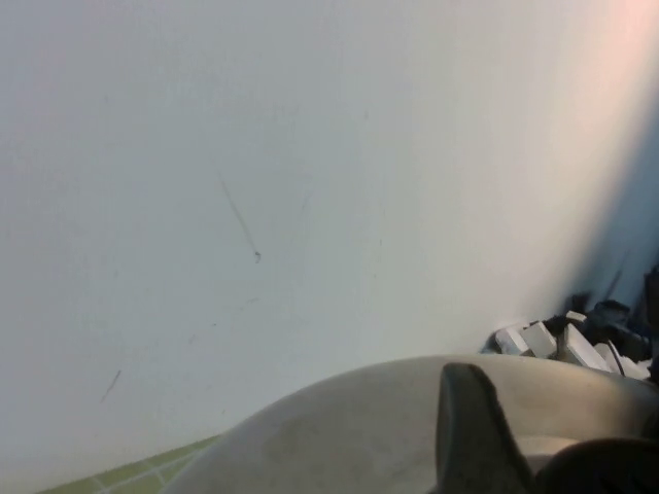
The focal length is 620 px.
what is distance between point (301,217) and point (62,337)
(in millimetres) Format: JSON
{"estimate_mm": 191}

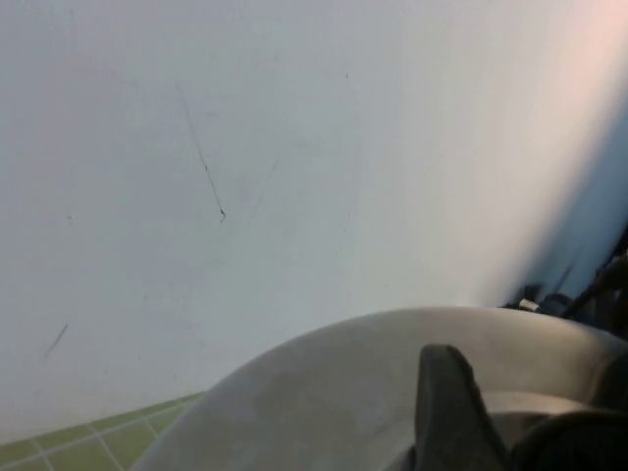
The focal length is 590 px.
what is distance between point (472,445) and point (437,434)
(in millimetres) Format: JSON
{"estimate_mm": 5}

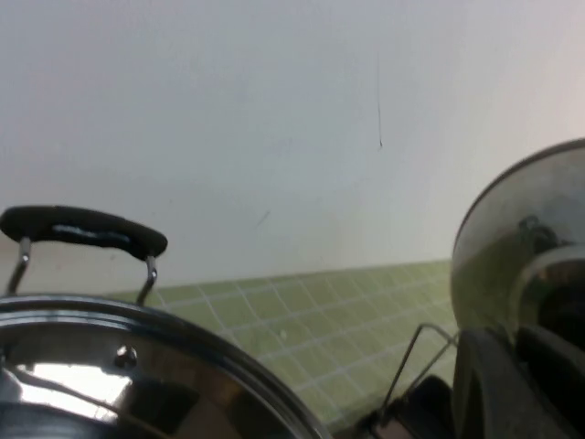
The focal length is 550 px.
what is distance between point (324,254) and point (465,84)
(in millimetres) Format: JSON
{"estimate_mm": 261}

